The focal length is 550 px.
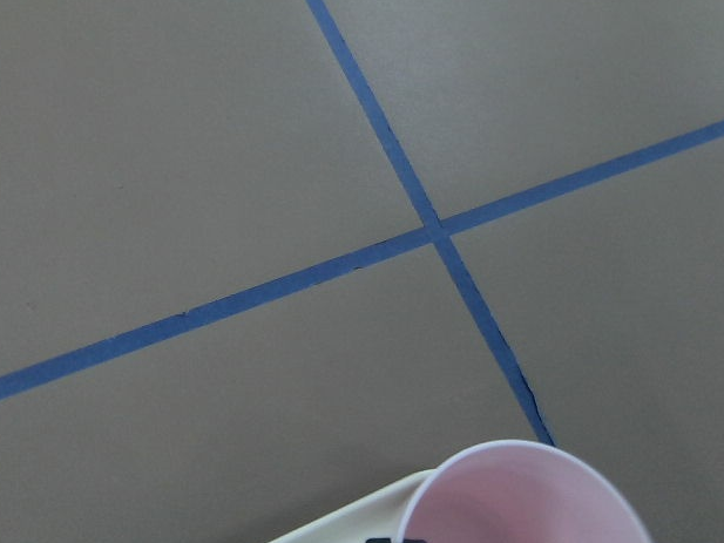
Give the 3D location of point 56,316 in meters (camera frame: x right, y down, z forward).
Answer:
(-0.139, 0.020, 0.247)

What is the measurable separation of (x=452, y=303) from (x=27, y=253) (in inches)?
8.09

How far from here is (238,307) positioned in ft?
0.850

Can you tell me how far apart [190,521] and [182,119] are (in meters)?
0.201

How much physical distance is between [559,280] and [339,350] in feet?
0.398

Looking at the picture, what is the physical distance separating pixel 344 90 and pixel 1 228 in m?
0.191

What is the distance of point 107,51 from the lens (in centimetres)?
30.8

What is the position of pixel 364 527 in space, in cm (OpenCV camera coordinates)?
(0.1, 10.7, 22.7)

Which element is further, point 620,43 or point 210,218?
point 620,43

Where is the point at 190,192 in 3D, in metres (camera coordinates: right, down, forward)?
(-0.088, -0.040, 0.279)

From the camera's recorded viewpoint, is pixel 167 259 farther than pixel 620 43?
No

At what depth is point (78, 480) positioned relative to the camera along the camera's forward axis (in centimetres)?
22.2

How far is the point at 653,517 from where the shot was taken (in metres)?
0.244

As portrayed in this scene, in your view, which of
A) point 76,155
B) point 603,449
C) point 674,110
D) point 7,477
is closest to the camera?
point 7,477

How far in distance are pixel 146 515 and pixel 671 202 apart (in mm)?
315

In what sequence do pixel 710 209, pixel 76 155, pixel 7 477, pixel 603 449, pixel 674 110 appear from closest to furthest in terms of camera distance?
pixel 7 477 → pixel 603 449 → pixel 76 155 → pixel 710 209 → pixel 674 110

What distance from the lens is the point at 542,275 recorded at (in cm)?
28.6

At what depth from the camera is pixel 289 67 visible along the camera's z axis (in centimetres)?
31.9

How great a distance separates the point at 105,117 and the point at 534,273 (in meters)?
0.242

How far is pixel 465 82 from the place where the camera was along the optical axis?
33.1 cm

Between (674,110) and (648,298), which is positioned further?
(674,110)

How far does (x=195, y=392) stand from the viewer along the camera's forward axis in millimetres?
241

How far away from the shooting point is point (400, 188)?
0.296 meters
